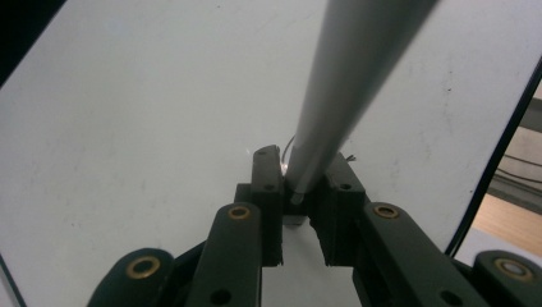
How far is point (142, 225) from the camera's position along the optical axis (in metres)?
0.152

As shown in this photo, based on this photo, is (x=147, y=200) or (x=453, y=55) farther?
(x=147, y=200)

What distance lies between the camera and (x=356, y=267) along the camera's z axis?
77mm

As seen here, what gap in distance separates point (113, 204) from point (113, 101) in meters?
0.078

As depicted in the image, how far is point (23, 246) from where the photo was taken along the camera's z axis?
0.182 meters

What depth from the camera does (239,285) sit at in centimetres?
4.9

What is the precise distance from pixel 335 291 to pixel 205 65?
0.475 ft

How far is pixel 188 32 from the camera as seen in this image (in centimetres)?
19.4

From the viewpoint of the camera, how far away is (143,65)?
0.656 ft

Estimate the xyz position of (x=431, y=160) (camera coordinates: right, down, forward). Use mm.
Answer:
(63, 3, 108)

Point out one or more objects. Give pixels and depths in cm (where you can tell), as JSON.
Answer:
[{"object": "grey marker", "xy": [339, 82]}, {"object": "board", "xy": [139, 128], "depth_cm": 17.9}]

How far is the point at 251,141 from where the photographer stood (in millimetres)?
144

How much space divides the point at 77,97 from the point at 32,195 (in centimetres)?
7.9

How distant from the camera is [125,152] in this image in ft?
0.579

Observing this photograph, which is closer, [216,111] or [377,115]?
[377,115]

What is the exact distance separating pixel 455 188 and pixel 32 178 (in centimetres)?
26.5

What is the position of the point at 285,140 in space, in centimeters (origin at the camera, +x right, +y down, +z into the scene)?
(0.7, -0.6, 13.5)

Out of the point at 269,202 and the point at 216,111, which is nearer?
the point at 269,202
